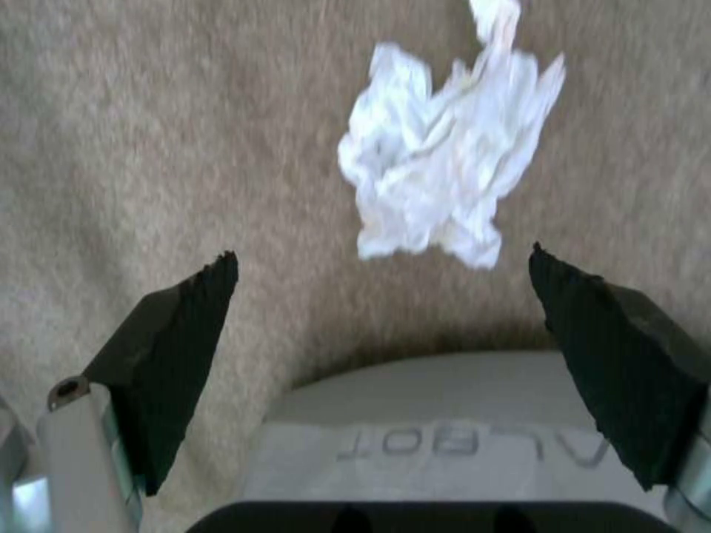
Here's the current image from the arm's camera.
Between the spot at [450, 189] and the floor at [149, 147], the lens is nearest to the spot at [450, 189].
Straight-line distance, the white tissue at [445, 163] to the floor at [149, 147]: 19.0 cm.
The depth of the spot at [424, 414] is 17.9 cm.
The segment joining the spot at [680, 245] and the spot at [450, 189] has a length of 11.4 cm.
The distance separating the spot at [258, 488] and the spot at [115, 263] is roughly 20.0 cm.
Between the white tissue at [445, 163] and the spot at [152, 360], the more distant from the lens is the white tissue at [445, 163].
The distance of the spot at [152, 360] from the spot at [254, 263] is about 17.9 cm.
